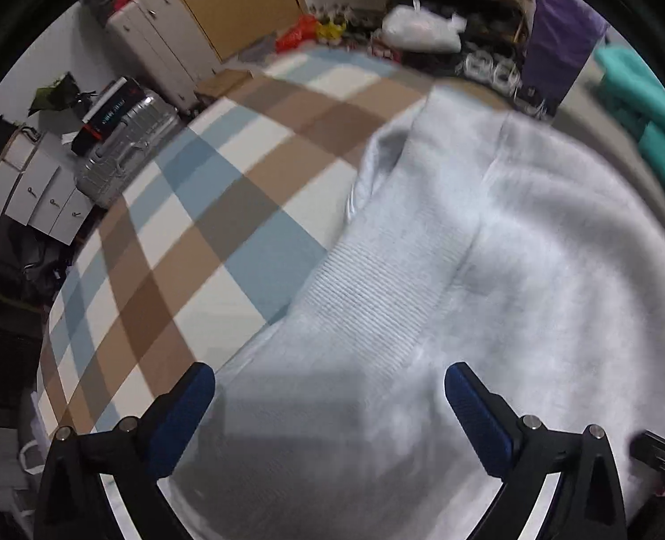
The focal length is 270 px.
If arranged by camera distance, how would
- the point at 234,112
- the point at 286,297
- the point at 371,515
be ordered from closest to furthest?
the point at 371,515
the point at 286,297
the point at 234,112

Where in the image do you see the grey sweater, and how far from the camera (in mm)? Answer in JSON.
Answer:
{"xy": [484, 274], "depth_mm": 130}

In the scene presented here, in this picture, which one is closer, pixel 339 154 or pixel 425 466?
pixel 425 466

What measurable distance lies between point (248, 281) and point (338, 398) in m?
0.105

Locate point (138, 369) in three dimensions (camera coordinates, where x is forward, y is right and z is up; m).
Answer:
(0.190, -0.176, -0.086)

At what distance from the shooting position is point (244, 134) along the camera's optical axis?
0.237m

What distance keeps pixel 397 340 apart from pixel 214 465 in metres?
0.125

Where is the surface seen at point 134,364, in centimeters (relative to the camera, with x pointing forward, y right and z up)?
(19.3, -18.3, -8.3)

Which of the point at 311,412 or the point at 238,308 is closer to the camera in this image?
the point at 311,412

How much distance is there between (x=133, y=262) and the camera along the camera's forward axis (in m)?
0.225

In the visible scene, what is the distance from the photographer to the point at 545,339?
109mm

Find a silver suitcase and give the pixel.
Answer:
(124,149)

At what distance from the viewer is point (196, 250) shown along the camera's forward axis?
0.206m

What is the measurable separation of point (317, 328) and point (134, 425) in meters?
0.093

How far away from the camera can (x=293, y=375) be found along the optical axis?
12.6 cm

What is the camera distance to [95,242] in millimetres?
258

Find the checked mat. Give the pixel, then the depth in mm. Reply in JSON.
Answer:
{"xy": [205, 216], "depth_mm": 214}

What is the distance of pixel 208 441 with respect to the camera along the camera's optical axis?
0.122 m

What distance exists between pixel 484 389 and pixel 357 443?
6.6cm

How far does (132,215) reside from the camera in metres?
0.246
